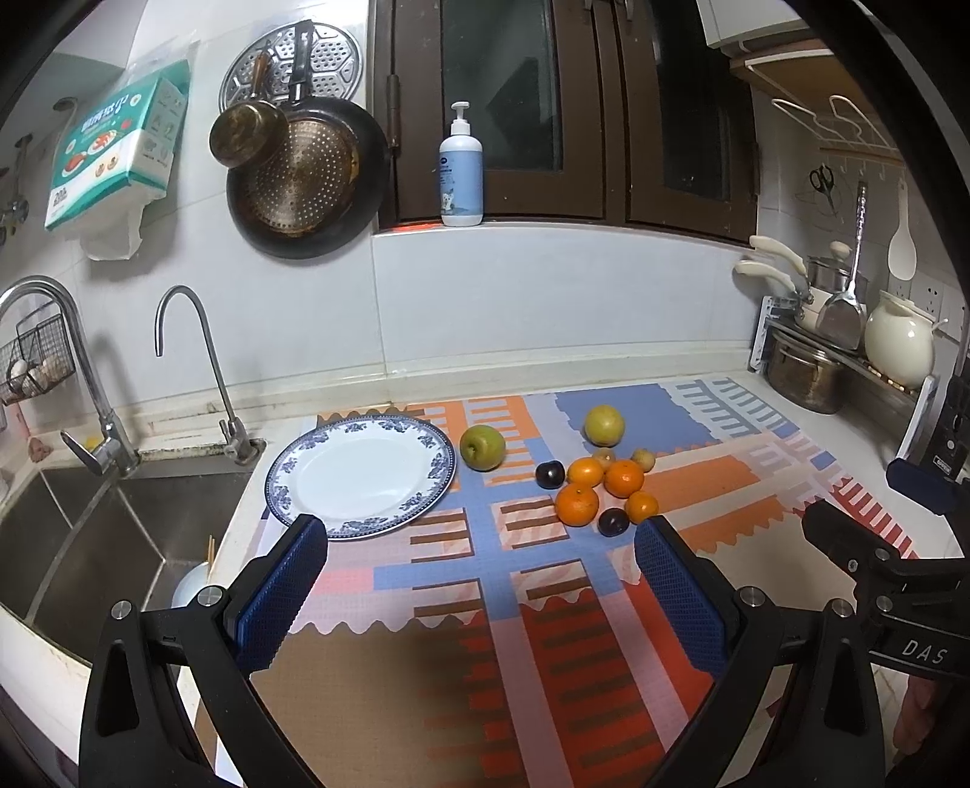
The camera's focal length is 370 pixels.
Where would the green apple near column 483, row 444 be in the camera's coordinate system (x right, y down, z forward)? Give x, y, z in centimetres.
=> (0.3, 3.4, 38.4)
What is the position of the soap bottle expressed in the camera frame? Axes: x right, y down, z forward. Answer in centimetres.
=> (-2.7, -32.8, 41.2)
